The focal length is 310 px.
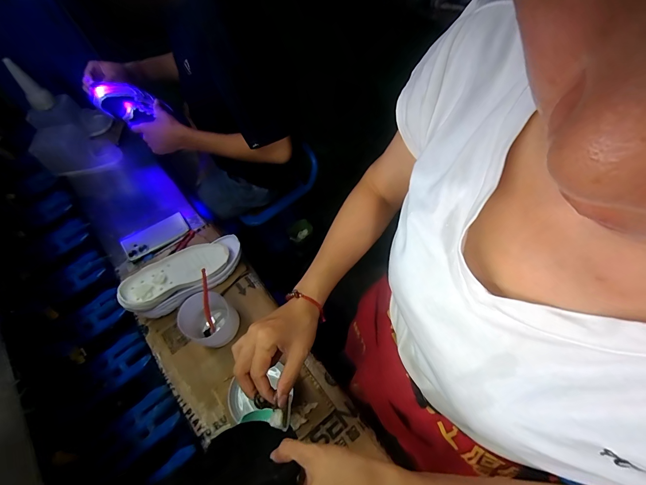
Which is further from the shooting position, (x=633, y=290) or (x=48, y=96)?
(x=48, y=96)

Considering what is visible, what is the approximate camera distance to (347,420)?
0.563 metres

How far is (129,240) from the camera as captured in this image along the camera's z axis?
0.787m

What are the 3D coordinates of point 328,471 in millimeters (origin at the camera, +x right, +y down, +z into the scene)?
(4, 201, 270)

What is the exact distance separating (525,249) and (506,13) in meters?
0.157

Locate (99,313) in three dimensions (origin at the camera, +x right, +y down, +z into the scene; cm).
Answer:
(-54.1, 17.2, 74.4)

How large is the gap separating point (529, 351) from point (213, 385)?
0.570 meters

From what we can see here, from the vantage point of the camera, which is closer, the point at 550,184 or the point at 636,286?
the point at 636,286

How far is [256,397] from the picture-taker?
1.146ft

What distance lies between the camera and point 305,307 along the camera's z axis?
1.222 feet

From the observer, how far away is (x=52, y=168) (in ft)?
3.341

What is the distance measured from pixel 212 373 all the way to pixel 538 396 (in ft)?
1.871

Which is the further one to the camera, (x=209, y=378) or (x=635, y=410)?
(x=209, y=378)

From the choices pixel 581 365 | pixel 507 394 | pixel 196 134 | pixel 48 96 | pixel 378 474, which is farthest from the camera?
pixel 48 96

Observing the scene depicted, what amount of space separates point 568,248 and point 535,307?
4.0 cm

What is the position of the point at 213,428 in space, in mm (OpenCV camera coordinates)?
(-201, 341, 564)

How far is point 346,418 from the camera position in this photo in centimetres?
56.5

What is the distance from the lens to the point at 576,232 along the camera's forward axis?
16.8cm

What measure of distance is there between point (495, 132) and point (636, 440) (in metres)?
0.186

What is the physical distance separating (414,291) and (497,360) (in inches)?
3.03

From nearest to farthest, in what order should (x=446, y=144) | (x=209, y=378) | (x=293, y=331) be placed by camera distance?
1. (x=446, y=144)
2. (x=293, y=331)
3. (x=209, y=378)

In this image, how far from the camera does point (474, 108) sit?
0.736 ft

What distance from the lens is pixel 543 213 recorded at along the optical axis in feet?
0.594
